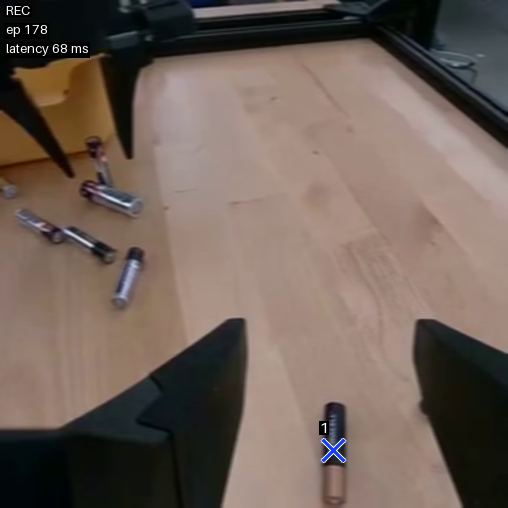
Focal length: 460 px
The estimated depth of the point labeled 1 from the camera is 20.6 centimeters.
